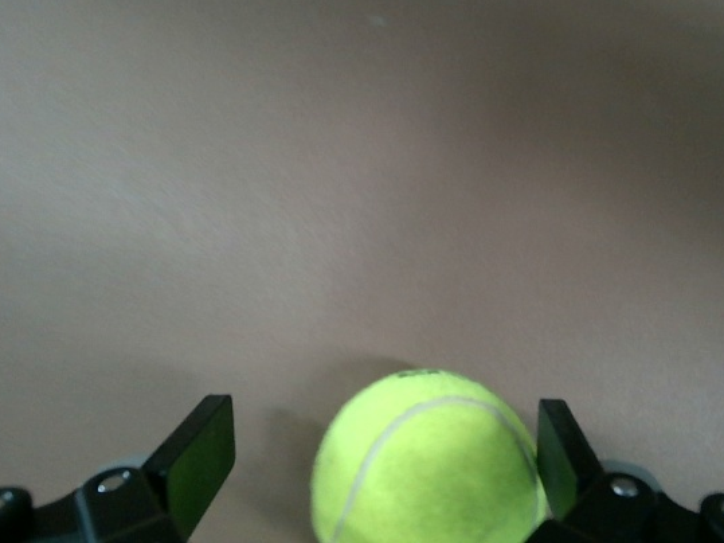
The gripper tips — how far from the ball at <427, 461>? -> Approximately 0.030 m
